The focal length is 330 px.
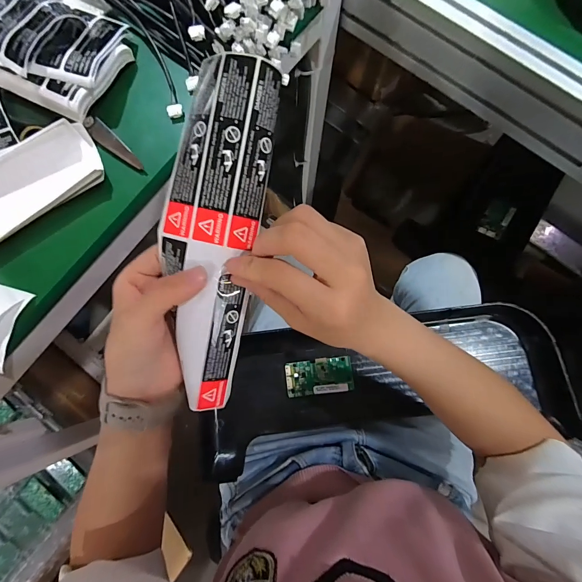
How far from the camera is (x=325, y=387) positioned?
472 millimetres

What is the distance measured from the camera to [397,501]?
290 millimetres

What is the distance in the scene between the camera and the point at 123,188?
329 millimetres

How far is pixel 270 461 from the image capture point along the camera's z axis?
44.2 cm

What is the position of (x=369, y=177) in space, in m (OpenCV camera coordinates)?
(0.254, -0.369, 1.067)

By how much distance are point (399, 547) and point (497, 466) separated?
127mm

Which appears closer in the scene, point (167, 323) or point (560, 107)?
point (167, 323)

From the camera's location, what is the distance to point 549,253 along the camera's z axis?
96.6 centimetres

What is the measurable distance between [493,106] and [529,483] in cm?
41.3

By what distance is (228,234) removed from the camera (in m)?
0.23

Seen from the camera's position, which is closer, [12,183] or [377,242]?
[12,183]

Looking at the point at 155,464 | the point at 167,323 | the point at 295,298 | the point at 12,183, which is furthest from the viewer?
the point at 12,183

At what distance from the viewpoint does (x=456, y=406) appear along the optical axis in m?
0.30

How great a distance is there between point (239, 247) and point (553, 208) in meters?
1.54

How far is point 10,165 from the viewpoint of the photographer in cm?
32.0

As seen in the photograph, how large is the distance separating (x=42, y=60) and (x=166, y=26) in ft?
0.43

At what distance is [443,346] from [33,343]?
1.346 feet

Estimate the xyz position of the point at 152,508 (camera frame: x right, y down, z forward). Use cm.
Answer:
(-13.5, 21.1, 31.9)

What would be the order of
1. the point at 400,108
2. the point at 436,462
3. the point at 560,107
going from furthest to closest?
the point at 400,108 → the point at 436,462 → the point at 560,107

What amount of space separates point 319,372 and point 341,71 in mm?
1033

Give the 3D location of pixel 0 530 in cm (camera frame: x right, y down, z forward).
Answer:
(-61.9, 50.9, 70.1)

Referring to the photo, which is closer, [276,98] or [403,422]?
[276,98]

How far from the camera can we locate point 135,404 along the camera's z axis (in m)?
0.24
